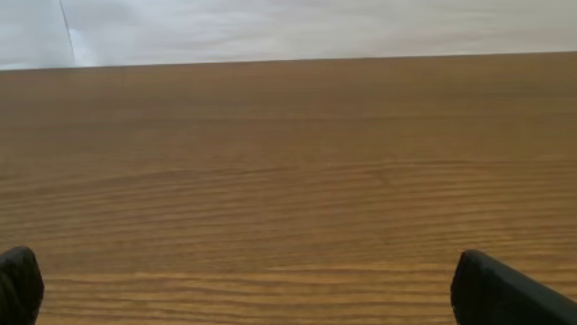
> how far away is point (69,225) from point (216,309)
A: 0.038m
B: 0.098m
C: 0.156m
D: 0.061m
C
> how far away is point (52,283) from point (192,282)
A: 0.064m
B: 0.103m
B
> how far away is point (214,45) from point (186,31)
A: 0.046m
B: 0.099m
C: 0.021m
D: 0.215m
A
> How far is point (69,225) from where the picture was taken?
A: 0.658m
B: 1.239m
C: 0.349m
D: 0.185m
C
